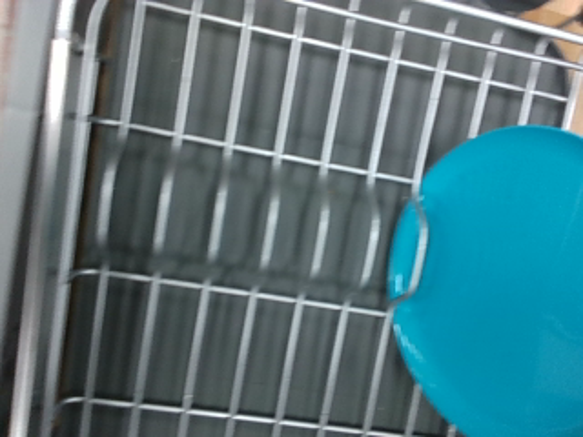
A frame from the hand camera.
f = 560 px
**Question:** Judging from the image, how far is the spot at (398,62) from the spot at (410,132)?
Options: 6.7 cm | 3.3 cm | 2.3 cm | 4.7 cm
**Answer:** 4.7 cm

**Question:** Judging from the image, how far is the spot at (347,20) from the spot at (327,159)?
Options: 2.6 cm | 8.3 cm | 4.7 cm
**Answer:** 8.3 cm

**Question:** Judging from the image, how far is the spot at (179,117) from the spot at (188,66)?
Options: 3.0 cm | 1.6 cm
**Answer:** 3.0 cm

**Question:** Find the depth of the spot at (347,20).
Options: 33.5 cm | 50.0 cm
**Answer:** 33.5 cm

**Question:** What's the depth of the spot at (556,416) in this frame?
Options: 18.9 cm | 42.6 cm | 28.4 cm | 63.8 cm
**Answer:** 28.4 cm

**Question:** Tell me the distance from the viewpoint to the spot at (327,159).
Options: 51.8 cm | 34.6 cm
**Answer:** 34.6 cm

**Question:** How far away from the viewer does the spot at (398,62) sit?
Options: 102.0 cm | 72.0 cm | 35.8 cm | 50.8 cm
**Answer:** 35.8 cm

